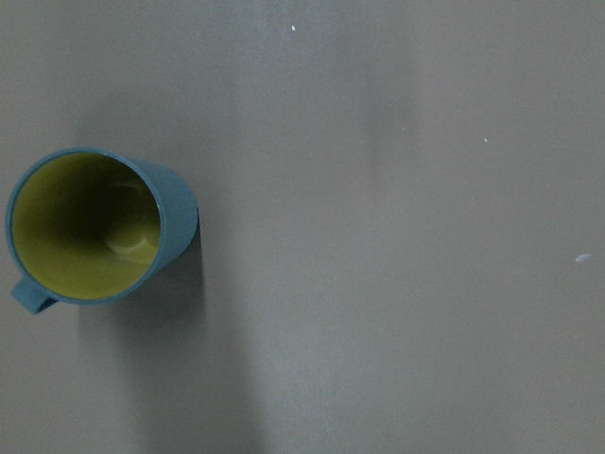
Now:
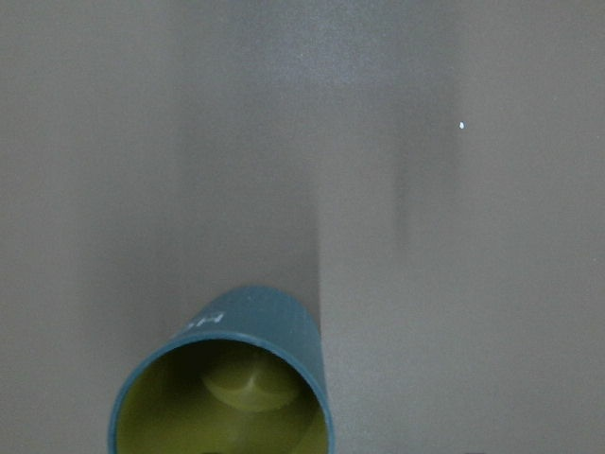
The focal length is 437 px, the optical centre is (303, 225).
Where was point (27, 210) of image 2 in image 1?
out of view
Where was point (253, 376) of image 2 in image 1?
[145, 235]
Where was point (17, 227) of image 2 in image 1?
out of view
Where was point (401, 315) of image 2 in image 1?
[268, 191]
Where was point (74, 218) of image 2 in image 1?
out of view
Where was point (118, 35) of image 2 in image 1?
out of view
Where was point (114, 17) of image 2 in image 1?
out of view
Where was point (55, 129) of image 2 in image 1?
out of view
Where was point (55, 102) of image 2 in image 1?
out of view
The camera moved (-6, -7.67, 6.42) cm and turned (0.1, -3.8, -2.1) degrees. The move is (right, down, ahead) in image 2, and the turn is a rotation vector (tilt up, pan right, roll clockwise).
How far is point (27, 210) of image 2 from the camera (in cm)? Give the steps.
Same point in image 1: out of view, so can't triangulate
Estimated depth ≈ 25.8 cm
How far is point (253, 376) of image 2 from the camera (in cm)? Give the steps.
Same point in image 1: (145, 235)
Lens distortion: small
With the camera's turn undone = (145, 235) rotated by (-0.1, 3.8, 2.1) degrees = (177, 230)
Parallax in y = 230 - 376 = -146 px
Pixels from centre = 230 - 225 = 5 px
Depth = (focal length · move down - pixels from centre · move ahead) / parallax = (437 · (-7.67) - 5 · 6.42) / (-146) = (-3351.79 - 32.1) / (-146) = -3383.89 / (-146) = 23.2 cm
